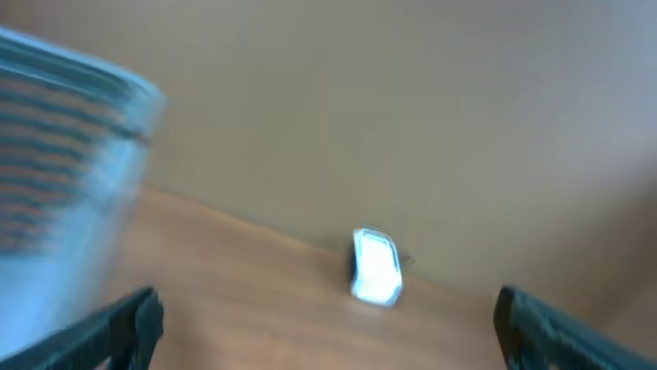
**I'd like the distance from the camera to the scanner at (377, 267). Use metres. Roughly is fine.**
0.64 m

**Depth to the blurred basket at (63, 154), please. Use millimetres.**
357 mm

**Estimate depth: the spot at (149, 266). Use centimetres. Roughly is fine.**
50 cm

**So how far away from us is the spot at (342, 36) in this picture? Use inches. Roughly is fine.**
24 in

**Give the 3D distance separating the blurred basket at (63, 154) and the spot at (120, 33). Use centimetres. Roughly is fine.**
33 cm

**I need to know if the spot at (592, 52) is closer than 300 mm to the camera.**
no

